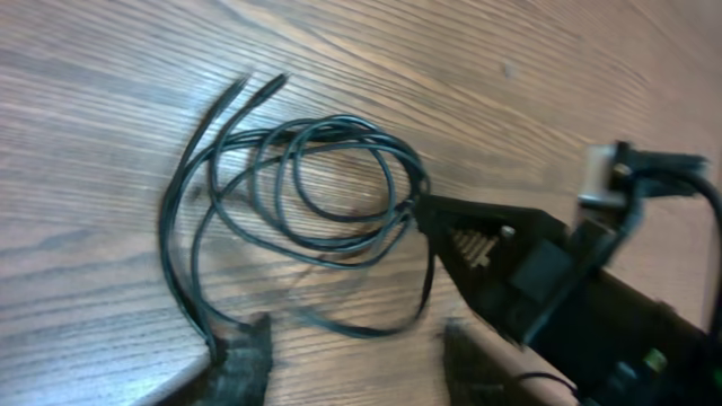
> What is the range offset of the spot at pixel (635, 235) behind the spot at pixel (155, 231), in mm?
Roughly 315 millimeters farther from the camera.
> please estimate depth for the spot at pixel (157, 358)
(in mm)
Roughly 234 millimeters.
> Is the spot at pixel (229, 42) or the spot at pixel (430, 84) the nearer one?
That would be the spot at pixel (229, 42).
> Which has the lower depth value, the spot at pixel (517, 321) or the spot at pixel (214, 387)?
The spot at pixel (214, 387) is in front.
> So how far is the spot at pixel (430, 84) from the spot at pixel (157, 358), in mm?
About 302 millimeters.
